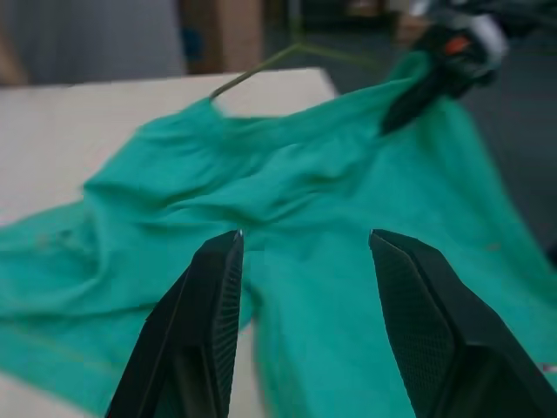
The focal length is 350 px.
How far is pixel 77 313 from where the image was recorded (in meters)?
0.224

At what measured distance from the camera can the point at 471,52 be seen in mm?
258

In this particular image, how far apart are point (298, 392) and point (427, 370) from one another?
0.485ft

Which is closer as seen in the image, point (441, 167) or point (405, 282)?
point (405, 282)

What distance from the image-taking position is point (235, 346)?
0.080m

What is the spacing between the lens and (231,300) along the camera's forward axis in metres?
0.077

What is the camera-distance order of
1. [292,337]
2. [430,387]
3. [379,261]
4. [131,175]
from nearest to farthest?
[430,387]
[379,261]
[292,337]
[131,175]

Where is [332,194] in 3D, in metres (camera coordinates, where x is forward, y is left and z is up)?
(0.309, -0.049, 0.016)

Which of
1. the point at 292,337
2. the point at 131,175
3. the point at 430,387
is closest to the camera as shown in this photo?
the point at 430,387

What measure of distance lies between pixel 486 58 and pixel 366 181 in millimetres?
131

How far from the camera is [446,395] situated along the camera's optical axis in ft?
0.209

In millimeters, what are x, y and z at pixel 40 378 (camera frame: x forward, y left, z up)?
(208, 146, -102)

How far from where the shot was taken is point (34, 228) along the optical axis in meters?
0.294

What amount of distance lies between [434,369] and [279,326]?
0.166 metres

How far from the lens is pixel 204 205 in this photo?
0.281m

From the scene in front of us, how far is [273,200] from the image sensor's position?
292 mm

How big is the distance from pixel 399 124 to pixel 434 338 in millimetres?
271

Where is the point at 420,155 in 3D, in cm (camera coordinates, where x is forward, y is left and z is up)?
(31.3, -13.1, 5.2)

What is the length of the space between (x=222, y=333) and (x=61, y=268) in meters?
0.242

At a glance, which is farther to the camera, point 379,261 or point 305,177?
point 305,177

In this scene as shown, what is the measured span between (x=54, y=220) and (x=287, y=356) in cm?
23.7

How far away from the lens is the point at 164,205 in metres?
0.291

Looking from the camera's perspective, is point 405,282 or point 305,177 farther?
point 305,177
